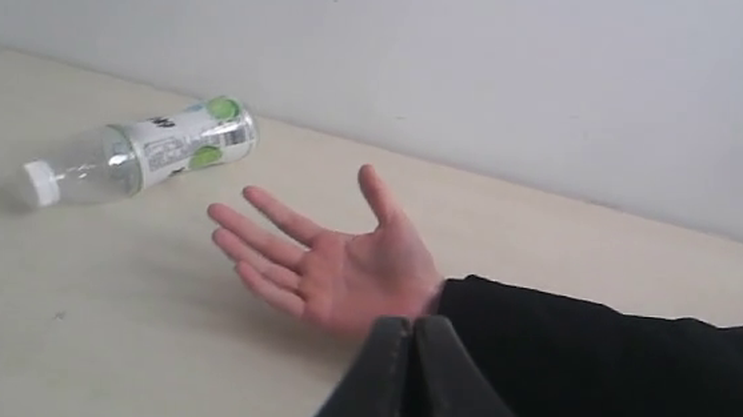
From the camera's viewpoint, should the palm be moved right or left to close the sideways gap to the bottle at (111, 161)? left
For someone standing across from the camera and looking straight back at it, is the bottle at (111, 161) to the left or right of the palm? right
